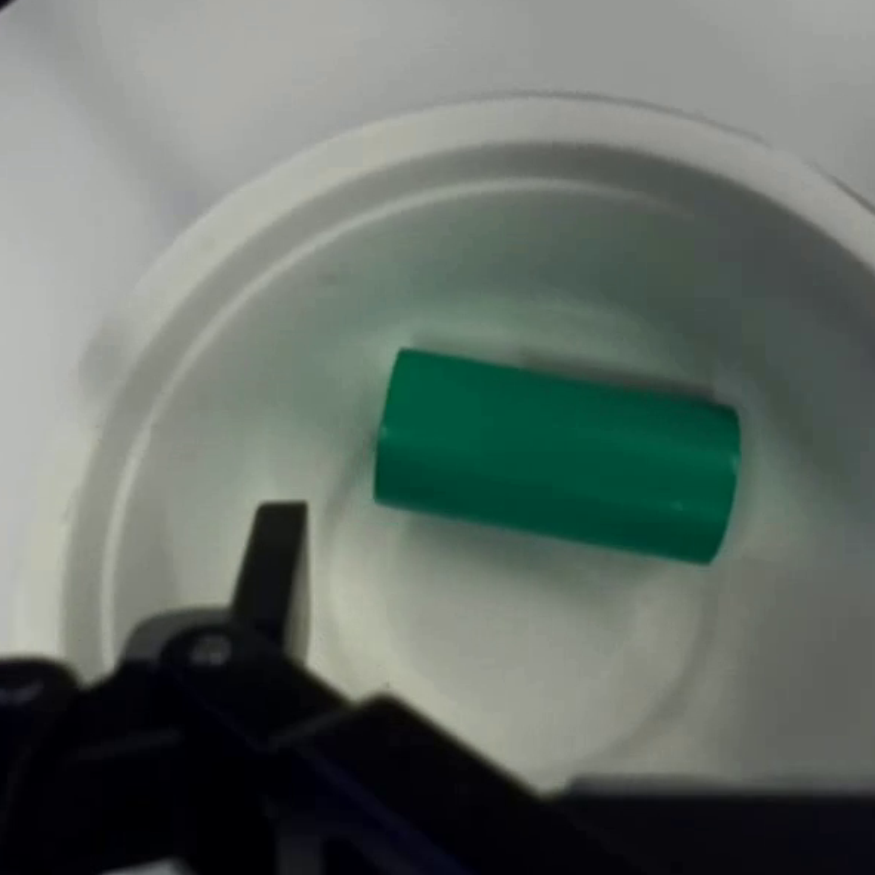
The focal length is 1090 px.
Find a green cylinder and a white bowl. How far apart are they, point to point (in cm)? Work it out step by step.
Green cylinder: pixel (547, 455), depth: about 19.0 cm
White bowl: pixel (547, 233), depth: about 17.9 cm
Difference in the image plane: about 3.7 cm
Depth difference = 19.0 - 17.9 = 1.1 cm
Total distance = sqrt(difference in the image plane^2 + depth difference^2) = sqrt(3.7^2 + 1.1^2) = 3.9 cm
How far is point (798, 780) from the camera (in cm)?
19.3
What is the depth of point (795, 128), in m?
0.22
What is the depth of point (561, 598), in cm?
21.6
